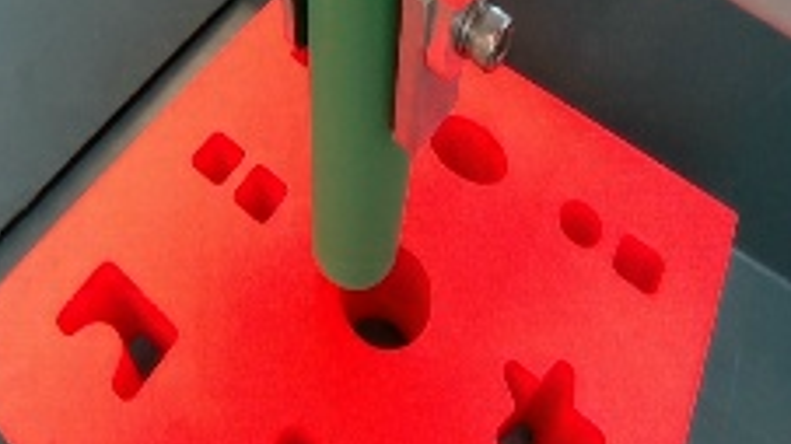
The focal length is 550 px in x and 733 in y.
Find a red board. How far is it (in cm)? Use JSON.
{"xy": [495, 431], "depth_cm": 18.6}
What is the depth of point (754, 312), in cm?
26.6
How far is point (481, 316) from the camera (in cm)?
20.6
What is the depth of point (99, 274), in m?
0.212
